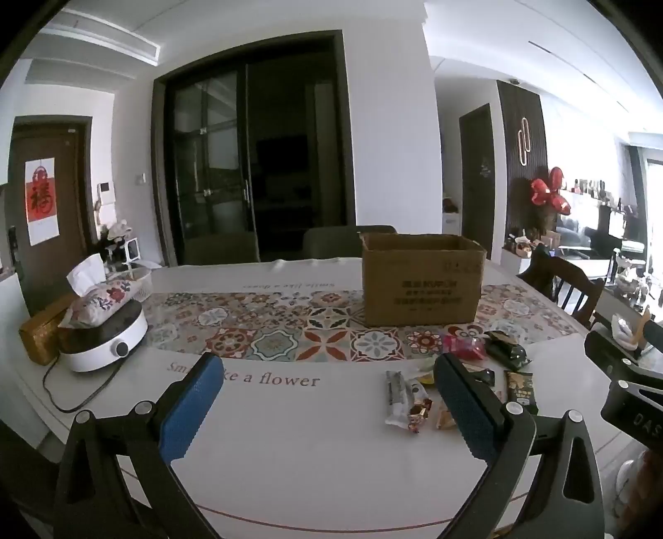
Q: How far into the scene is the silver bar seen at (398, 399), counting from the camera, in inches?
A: 11.5
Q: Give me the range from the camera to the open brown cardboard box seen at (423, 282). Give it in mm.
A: 428
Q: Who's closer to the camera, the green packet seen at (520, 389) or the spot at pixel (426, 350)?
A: green packet seen at (520, 389)
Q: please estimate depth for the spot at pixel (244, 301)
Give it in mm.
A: 624
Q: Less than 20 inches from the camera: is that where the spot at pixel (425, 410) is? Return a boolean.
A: true
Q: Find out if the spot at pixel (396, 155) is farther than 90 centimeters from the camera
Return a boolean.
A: true
